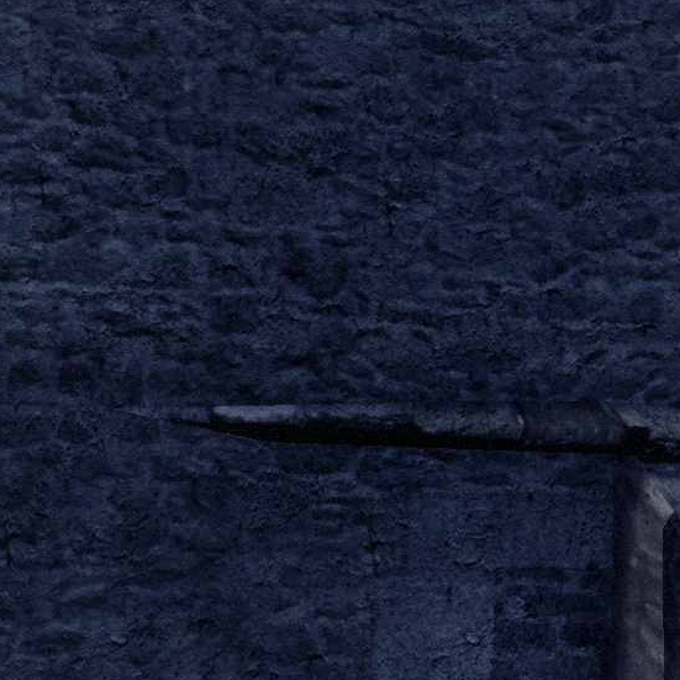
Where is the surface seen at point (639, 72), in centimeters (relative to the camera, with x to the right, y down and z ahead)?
(185, -167, 248)

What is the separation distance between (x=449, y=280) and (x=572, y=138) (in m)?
1.19

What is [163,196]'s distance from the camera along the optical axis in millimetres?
2090

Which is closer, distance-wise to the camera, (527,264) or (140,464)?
(140,464)

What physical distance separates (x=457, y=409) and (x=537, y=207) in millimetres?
1298

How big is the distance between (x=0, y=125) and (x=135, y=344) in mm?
1388

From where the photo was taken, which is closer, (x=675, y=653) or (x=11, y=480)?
(x=11, y=480)

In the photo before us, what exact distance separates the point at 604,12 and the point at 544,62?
1.68 feet

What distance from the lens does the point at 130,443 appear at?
2072 mm

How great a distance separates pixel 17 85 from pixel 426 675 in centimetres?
392

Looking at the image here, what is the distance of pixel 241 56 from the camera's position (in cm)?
216

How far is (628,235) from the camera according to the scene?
8.07ft

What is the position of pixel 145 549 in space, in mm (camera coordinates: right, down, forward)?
(-1034, 1098, 2080)

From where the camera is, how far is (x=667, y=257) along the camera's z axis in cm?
246

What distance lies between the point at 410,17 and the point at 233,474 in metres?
2.85

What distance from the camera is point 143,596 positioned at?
208 cm

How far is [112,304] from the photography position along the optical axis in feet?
6.72

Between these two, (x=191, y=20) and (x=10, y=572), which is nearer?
(x=10, y=572)

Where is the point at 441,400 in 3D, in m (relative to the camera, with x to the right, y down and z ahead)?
(0.57, 0.34, 2.33)

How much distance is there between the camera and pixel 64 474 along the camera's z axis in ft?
6.63

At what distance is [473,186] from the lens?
235cm
